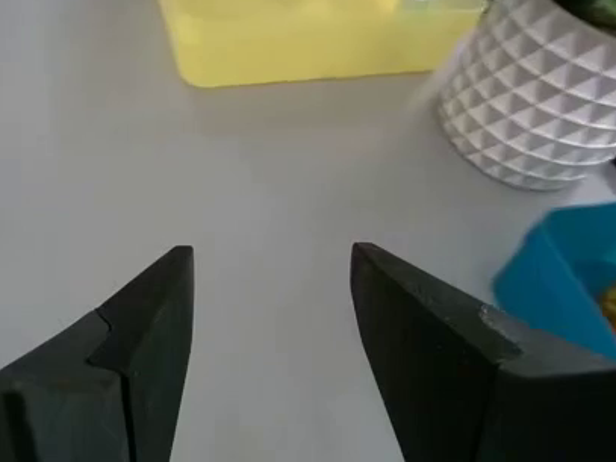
where's the yellow bin at [332, 35] from the tool tip, lateral vertical and depth
=> Right by 6.0 cm, then up by 3.1 cm, then forward by 28.7 cm
what's the side-to-side gap from the fingers to the white patterned plant pot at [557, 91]
=> Right by 18.5 cm
Q: lateral offset of the blue bin at [591, 243] from the end effector's fingertips.
=> Right by 21.1 cm
So how far away from us is the blue bin at [591, 243] in this picture?
=> 30.6 cm
Forward distance along the approach axis, fingertips to the white patterned plant pot?
=> 20.5 cm
